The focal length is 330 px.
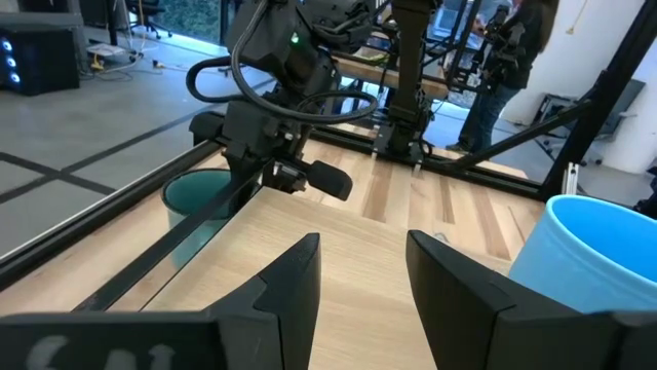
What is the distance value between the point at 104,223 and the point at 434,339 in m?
0.479

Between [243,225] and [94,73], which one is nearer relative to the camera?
[243,225]

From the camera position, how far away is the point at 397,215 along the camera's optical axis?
60.3 cm

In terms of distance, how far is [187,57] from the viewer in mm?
4700

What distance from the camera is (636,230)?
20.1 centimetres

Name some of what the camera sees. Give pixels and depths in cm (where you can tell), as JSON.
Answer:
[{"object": "blue mug", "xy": [606, 261], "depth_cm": 14.4}, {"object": "teal mug", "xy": [200, 195]}]

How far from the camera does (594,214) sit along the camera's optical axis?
20.5 centimetres

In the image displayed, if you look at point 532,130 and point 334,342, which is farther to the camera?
point 532,130

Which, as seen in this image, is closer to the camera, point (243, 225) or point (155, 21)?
point (243, 225)

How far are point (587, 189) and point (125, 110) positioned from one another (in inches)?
177.55

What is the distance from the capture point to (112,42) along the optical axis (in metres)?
4.161

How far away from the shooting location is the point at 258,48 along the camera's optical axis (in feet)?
0.922

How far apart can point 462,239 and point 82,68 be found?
3.946 meters

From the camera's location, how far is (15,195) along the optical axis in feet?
5.534

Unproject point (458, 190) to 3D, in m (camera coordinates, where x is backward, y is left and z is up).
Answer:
(-0.745, -0.284, -0.005)

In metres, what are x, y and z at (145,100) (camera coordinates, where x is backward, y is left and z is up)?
(-3.139, 1.774, 0.838)

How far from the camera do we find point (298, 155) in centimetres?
35.8

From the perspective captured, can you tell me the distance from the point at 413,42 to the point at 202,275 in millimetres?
544
